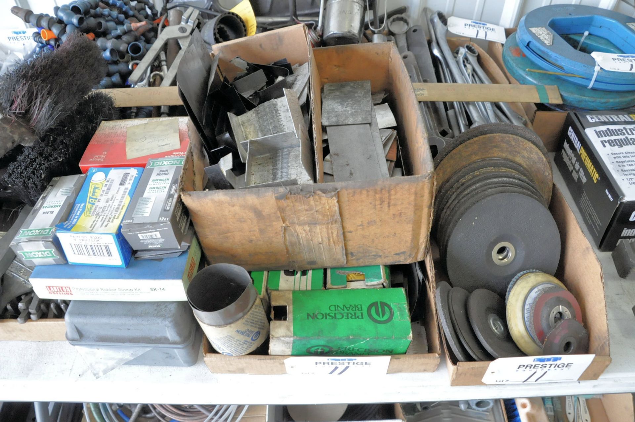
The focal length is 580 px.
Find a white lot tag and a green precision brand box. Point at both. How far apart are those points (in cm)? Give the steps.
White lot tag: pixel (537, 368), depth: about 78.1 cm
Green precision brand box: pixel (340, 323), depth: about 79.4 cm
Gap in the image plane: about 27.2 cm
Depth gap = 79.4 - 78.1 = 1.3 cm
Straight-line distance = sqrt(gap in the image plane^2 + depth gap^2) = sqrt(27.2^2 + 1.3^2) = 27.2 cm
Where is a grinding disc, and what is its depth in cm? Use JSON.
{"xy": [500, 151], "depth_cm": 93.1}
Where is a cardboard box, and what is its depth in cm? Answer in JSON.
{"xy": [320, 205], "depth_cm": 77.0}
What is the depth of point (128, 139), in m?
0.889
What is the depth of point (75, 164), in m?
0.891
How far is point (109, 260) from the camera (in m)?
0.779
